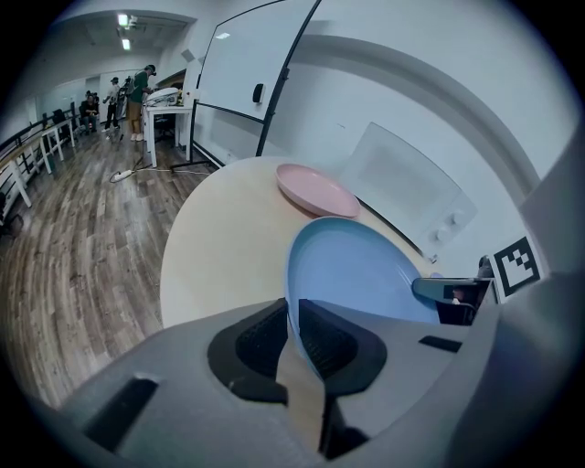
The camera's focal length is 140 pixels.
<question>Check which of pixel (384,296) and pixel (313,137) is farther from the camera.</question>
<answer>Pixel (313,137)</answer>
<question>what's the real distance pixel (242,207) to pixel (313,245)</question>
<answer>14.6 cm</answer>
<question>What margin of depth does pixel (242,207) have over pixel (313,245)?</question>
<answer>6.4 cm</answer>
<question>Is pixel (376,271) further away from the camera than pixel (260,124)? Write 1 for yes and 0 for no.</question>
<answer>0</answer>
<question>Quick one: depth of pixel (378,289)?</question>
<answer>17.1 cm</answer>
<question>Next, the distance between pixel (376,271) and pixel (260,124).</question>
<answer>135.5 cm</answer>
